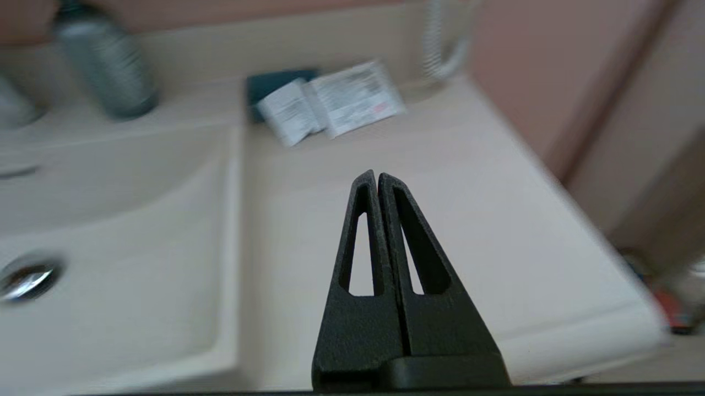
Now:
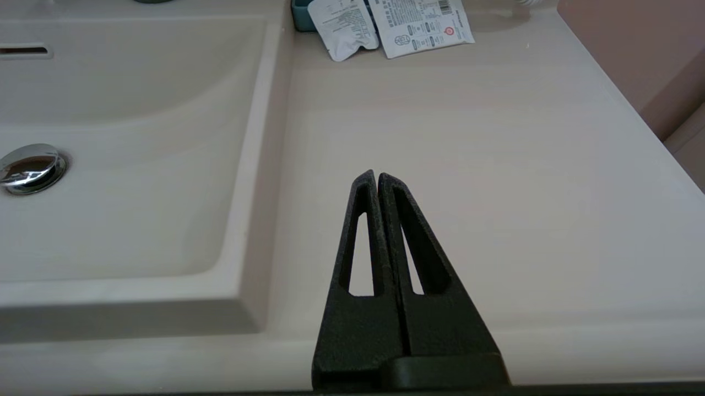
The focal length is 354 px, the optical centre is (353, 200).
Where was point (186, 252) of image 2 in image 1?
[184, 331]
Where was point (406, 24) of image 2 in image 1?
[344, 107]
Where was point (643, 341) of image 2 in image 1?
[546, 347]
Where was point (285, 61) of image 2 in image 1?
[248, 154]
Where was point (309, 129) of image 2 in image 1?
[275, 210]
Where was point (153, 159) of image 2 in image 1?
[142, 250]
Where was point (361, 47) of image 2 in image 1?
[309, 131]
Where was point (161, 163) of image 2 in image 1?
[150, 253]
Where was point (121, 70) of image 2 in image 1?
[106, 176]
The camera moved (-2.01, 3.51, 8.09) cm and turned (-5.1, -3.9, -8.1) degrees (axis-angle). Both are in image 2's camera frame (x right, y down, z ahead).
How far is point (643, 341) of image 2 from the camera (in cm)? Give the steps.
Match in image 1: (546, 347)
Lens distortion: small
With the camera's turn undone = (546, 347) rotated by (5.1, 3.9, 8.1) degrees = (550, 343)
Parallax in x = 550 - 643 = -93 px
Pixels from centre = 550 - 353 = 197 px
Depth = (focal length * move right - pixels from centre * move ahead) / parallax = (354 * (-2.01) - 197 * 8.09) / (-93) = (-711.54 - 1593.73) / (-93) = -2305.27 / (-93) = 24.8 cm
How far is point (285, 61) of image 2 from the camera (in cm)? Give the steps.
Match in image 1: (248, 154)
Lens distortion: small
With the camera's turn undone = (248, 154) rotated by (5.1, 3.9, 8.1) degrees = (282, 110)
Parallax in y = 110 - 61 = 49 px
Pixels from centre = 110 - 200 = -90 px
Depth = (focal length * move down - pixels from centre * move ahead) / parallax = (354 * 3.51 - (-90) * 8.09) / 49 = (1242.54 - (-728.1)) / 49 = 1970.64 / 49 = 40.2 cm
